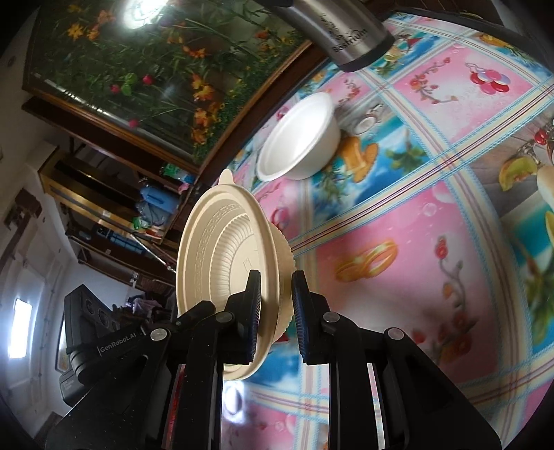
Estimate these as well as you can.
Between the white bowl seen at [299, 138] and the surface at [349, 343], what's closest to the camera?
the surface at [349, 343]
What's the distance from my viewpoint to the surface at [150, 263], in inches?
133.3in
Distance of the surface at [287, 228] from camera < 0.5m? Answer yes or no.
yes
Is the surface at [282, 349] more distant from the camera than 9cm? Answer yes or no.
yes
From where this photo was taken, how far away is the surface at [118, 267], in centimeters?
375.8cm
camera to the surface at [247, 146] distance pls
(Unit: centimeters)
52.6cm
